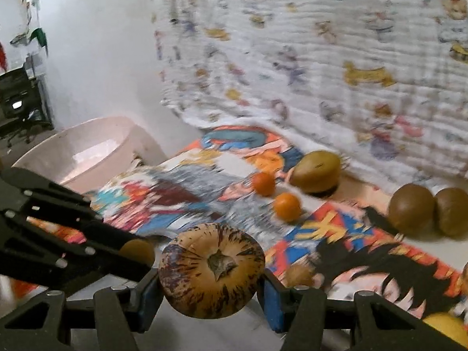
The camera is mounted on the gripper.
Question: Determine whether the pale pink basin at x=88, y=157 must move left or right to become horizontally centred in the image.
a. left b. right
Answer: b

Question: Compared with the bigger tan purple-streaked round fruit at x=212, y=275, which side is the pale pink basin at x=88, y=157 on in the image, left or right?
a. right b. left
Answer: b

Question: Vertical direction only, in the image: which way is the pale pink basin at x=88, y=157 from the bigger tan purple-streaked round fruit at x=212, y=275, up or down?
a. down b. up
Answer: b

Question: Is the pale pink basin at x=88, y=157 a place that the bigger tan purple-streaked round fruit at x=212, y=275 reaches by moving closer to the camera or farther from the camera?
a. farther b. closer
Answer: a

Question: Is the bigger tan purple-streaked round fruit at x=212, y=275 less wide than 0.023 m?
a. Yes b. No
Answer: b

